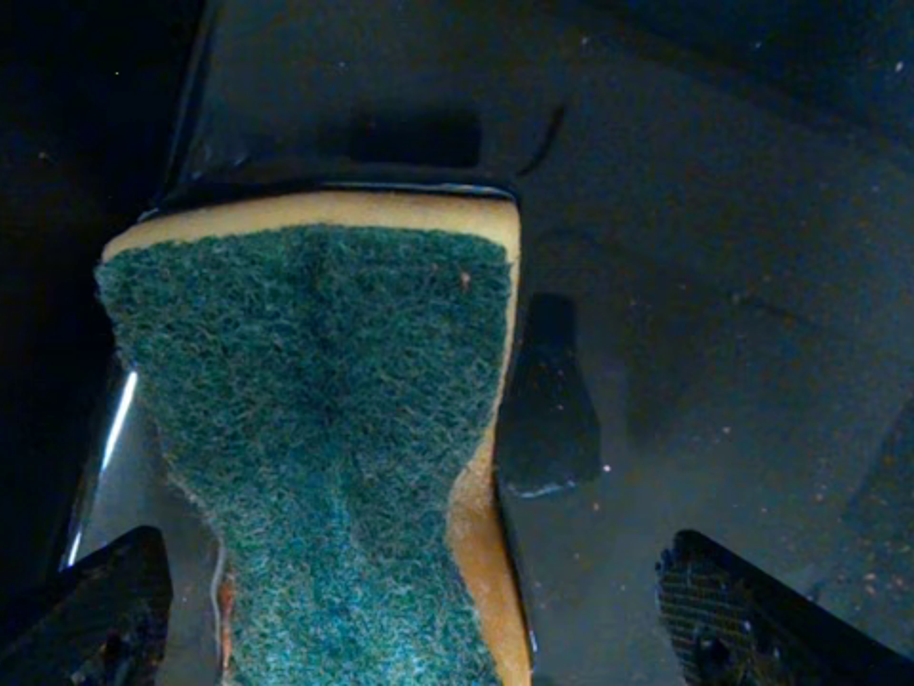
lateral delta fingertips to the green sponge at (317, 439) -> Left 13mm
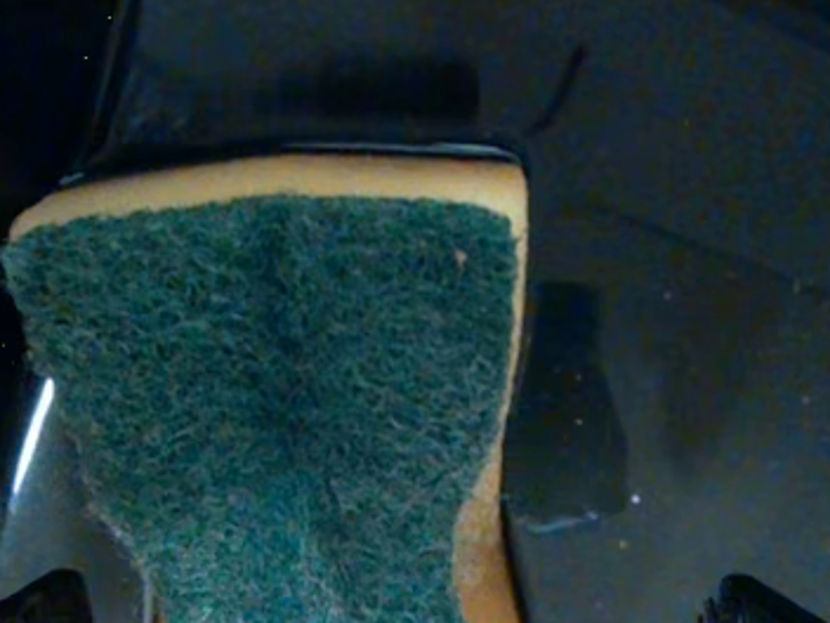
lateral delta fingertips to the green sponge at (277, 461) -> Left 13mm
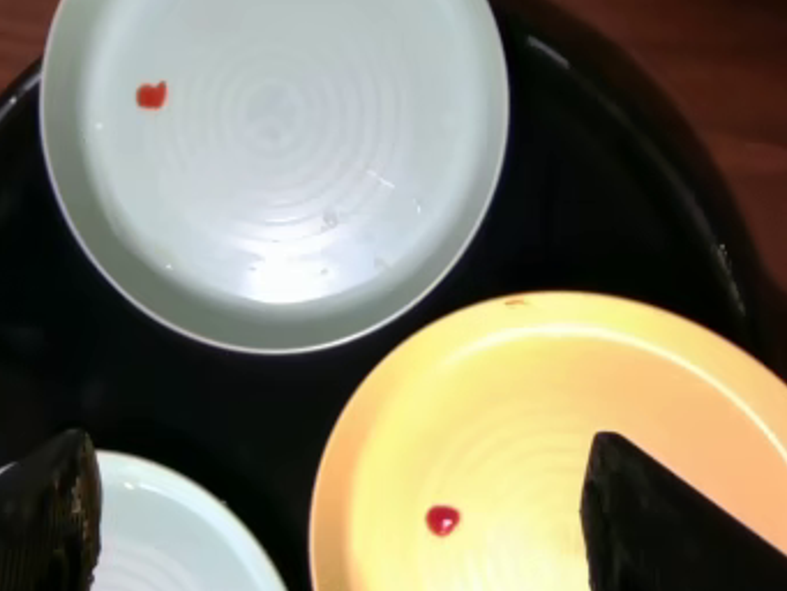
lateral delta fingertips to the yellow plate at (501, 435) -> Right 62mm
